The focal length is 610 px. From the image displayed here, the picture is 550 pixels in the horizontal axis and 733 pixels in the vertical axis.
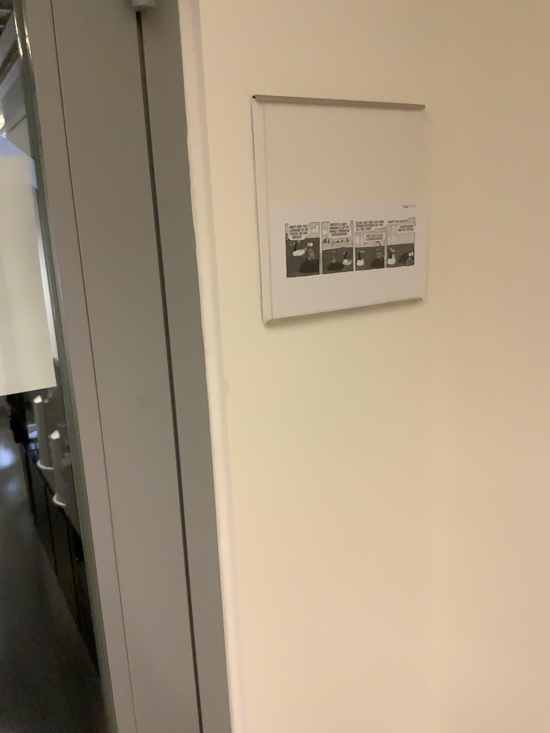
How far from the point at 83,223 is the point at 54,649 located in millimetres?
2320

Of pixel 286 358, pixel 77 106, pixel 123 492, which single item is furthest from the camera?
pixel 286 358

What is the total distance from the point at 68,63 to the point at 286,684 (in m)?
0.70

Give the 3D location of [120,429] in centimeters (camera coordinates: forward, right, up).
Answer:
(60, -15, -7)

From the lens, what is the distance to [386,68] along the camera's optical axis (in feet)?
2.12

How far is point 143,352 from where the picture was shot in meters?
0.59

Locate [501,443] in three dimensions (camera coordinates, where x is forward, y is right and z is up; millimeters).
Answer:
(701, 260, -97)

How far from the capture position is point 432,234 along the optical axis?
727 millimetres

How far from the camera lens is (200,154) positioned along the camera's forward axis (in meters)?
0.55

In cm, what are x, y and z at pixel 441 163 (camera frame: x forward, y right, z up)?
(70, 19, 22)

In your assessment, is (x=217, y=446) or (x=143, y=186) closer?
(x=143, y=186)

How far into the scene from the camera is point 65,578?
2.61 metres

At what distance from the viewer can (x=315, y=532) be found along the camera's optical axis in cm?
71

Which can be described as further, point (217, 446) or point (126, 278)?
point (217, 446)

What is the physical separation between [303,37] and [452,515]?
0.58 metres

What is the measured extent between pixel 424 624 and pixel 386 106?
665 mm

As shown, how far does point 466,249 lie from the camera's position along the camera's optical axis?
27.7 inches

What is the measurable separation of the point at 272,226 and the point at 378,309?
0.17m

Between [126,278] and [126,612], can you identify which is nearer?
[126,278]

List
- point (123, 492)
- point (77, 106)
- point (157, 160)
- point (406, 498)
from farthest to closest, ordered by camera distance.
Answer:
point (406, 498), point (123, 492), point (157, 160), point (77, 106)

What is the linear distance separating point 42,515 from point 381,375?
8.41 feet

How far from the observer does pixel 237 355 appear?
0.62 meters

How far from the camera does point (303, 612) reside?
73 cm
